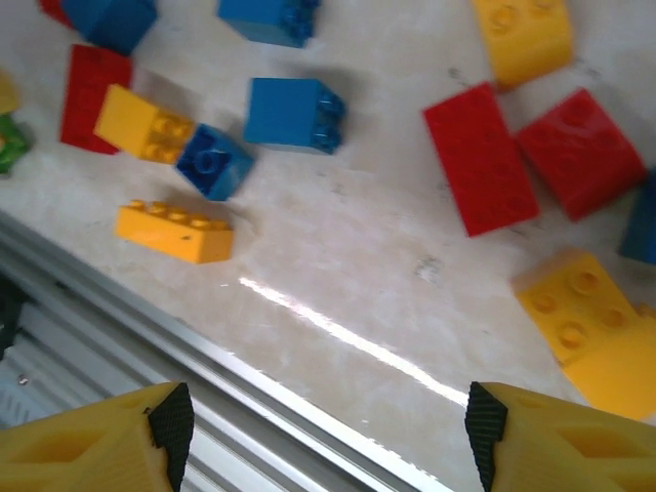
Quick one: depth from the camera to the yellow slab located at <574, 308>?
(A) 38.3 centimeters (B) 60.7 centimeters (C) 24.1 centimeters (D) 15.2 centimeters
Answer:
D
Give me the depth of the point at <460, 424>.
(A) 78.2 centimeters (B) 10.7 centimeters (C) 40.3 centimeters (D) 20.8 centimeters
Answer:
D
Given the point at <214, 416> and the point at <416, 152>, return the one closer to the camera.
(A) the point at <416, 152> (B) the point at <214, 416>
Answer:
A
